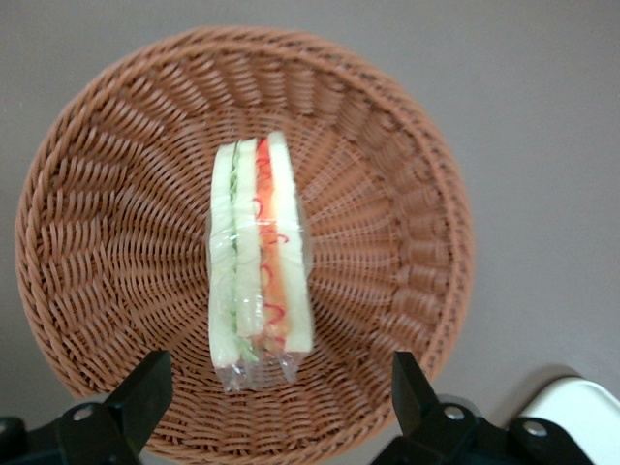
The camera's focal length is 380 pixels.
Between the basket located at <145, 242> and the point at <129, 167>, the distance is 5.6 centimeters.
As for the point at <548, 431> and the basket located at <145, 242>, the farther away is the basket located at <145, 242>.
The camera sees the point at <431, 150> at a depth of 23.6 centimeters.
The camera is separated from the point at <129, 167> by 26.9 centimeters.
